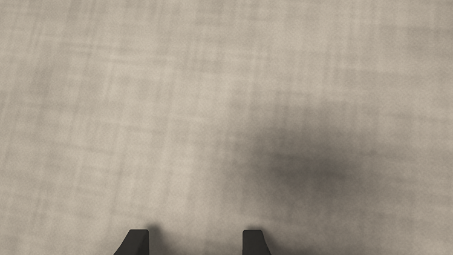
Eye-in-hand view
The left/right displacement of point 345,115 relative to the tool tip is 0.077 meters to the right.
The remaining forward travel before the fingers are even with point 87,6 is 0.058 meters.
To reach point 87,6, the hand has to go left.
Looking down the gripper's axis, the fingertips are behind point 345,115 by 0.016 meters.
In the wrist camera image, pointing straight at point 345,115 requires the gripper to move up.
